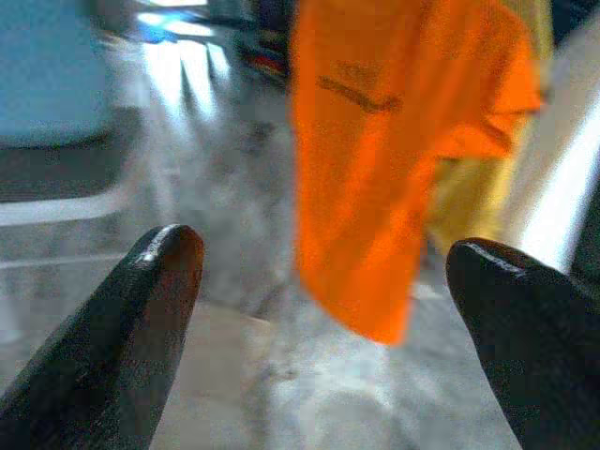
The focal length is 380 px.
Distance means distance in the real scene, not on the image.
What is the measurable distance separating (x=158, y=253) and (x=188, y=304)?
0.02 meters

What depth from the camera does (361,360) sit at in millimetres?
809

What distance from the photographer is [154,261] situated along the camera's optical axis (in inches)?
3.03

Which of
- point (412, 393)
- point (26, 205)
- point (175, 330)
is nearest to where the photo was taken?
point (175, 330)

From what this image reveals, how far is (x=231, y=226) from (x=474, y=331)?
3.291ft

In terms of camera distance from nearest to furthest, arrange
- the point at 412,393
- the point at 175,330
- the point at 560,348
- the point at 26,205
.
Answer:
the point at 560,348
the point at 175,330
the point at 26,205
the point at 412,393

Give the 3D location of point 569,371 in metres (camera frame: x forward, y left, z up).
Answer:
(0.059, -0.042, -0.023)

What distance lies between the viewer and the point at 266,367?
31.66 inches

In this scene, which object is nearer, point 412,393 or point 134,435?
point 134,435

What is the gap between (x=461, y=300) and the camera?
95 mm

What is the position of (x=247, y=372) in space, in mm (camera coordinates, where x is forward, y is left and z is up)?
(798, 117, -308)

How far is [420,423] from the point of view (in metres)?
0.72

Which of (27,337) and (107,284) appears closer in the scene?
(107,284)

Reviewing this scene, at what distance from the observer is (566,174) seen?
54.4 centimetres

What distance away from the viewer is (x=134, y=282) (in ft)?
0.23

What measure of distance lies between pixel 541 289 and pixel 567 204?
0.65 meters

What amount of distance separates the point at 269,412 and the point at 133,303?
76.7 centimetres

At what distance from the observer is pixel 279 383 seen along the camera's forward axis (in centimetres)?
78.1

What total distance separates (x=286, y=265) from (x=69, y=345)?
0.92m

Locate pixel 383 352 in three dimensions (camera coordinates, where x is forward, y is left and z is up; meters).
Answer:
(0.820, -0.176, -0.275)

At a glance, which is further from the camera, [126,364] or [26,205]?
[26,205]

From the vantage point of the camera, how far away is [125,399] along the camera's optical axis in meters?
0.06

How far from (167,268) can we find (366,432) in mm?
756
